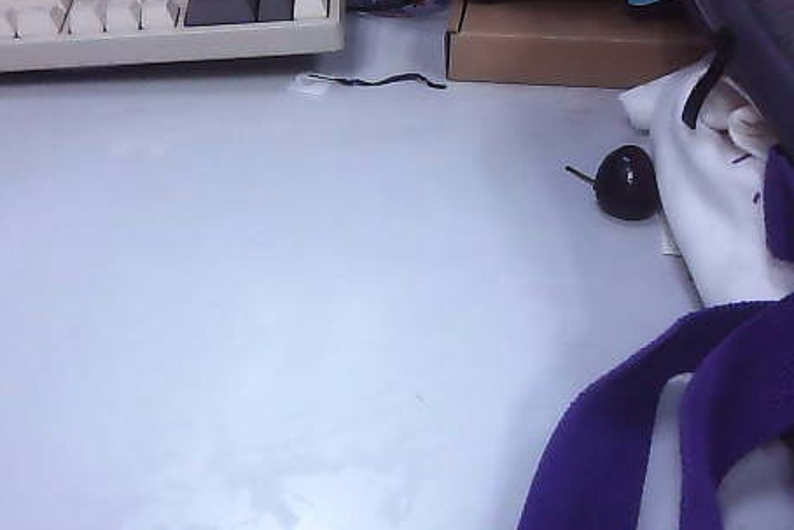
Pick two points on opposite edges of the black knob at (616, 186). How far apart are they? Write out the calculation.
Physical size ~ 3.0 cm
Opposite edges: (605, 156), (630, 221)
Size in pixels = sqrt((630 - 605)**2 + (221 - 156)**2) = 70 px
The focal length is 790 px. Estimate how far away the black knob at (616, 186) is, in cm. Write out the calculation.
Depth = focal length * physical size / size in pixels = 790 * 3.0 / 70 = 33.9 cm
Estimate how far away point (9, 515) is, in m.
0.252
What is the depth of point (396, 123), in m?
0.412
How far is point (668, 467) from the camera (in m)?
0.257
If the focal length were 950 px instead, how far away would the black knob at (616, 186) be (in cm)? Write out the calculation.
Depth = focal length * physical size / size in pixels = 950 * 3.0 / 70 = 40.7 cm
